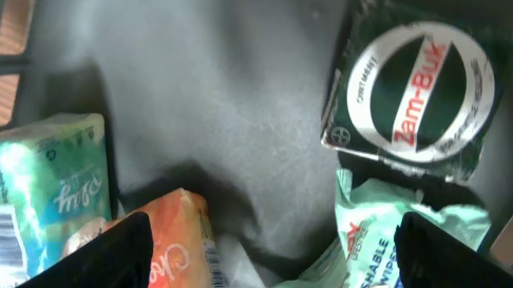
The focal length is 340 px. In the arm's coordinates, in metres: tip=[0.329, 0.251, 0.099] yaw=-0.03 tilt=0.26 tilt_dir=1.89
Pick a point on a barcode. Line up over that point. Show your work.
Barcode: at (1, 232)
Spot straight below the gripper: (283, 145)
Offset right in the image ≈ -0.112 m
Offset up in the image ≈ -0.025 m
Image right, in the arm's axes = (cos(yaw), sin(yaw)) = (cos(-0.03), sin(-0.03)) = (1.000, -0.030)
Image up, in the arm's axes = (-sin(yaw), cos(yaw)) = (0.030, 1.000)
Move = offset right * image right + offset up * image up = -0.112 * (1.000, -0.030) + (-0.025) * (0.030, 1.000) = (-0.113, -0.022) m
New position = tip + move = (0.329, 0.251) + (-0.113, -0.022) = (0.216, 0.229) m
Length of the move = sqrt((-0.113)^2 + (-0.022)^2) = 0.115 m
Lined up before the move (within 0.02 m)? 0.115 >= 0.02, so no
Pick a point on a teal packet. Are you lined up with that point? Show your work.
Teal packet: at (39, 174)
Spot straight below the gripper: (283, 145)
Offset right in the image ≈ -0.095 m
Offset up in the image ≈ -0.001 m
Image right, in the arm's axes = (cos(yaw), sin(yaw)) = (cos(-0.03), sin(-0.03)) = (1.000, -0.030)
Image up, in the arm's axes = (-sin(yaw), cos(yaw)) = (0.030, 1.000)
Move = offset right * image right + offset up * image up = -0.095 * (1.000, -0.030) + (-0.001) * (0.030, 1.000) = (-0.095, 0.002) m
New position = tip + move = (0.329, 0.251) + (-0.095, 0.002) = (0.234, 0.253) m
Length of the move = sqrt((-0.095)^2 + 0.002^2) = 0.095 m
Lined up (within 0.02 m)? 0.095 >= 0.02, so no
